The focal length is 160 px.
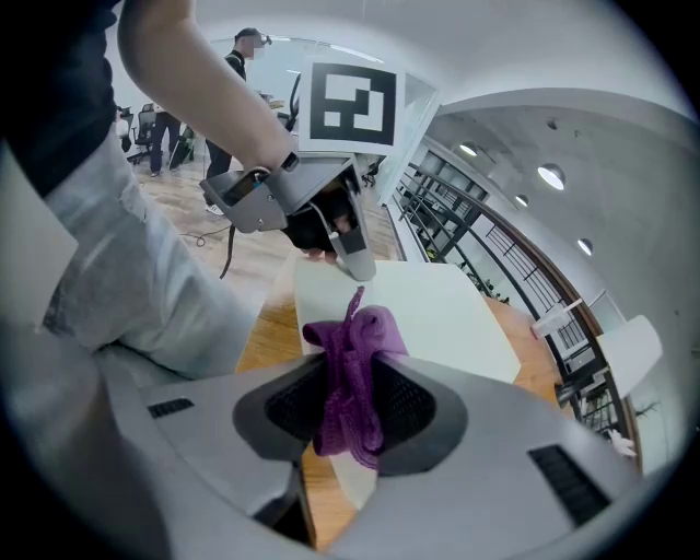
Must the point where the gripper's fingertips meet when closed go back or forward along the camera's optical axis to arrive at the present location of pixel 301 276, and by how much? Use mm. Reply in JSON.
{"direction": "forward", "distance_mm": 65}

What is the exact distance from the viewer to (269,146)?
8.4 centimetres

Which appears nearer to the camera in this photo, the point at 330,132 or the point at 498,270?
the point at 330,132

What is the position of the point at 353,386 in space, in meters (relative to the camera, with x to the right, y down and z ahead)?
(0.000, 0.066, 0.085)

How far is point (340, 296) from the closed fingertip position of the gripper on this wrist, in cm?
6.9

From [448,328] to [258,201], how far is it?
24.5cm

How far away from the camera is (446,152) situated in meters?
3.938

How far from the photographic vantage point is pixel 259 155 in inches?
3.44

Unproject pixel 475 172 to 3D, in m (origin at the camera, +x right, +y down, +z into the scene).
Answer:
(3.843, -3.234, 4.007)

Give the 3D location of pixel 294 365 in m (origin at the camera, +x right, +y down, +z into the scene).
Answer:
(-0.033, 0.051, 0.083)

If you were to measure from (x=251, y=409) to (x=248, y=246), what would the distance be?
1507 millimetres

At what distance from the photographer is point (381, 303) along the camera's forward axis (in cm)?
18.2

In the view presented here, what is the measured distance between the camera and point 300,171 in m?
0.091

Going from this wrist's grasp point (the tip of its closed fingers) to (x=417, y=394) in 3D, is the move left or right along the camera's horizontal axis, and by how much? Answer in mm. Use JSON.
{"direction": "right", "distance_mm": 34}

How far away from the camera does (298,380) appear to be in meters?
0.067

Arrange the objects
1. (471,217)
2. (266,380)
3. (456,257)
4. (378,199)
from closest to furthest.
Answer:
1. (266,380)
2. (471,217)
3. (378,199)
4. (456,257)

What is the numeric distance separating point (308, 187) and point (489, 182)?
21.422ft

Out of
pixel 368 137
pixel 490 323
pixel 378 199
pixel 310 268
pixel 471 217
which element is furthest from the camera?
pixel 378 199

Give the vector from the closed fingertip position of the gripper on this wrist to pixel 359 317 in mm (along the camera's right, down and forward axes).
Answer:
(11, -23, 4)

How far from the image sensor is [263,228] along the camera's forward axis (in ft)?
0.427

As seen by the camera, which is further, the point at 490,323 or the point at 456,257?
the point at 456,257

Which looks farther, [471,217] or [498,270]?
[498,270]

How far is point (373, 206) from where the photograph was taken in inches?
115.87

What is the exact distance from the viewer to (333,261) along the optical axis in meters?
0.195

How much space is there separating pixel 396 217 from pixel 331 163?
294.2 centimetres

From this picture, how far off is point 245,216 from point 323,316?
111mm

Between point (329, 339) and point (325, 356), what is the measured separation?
1.1cm
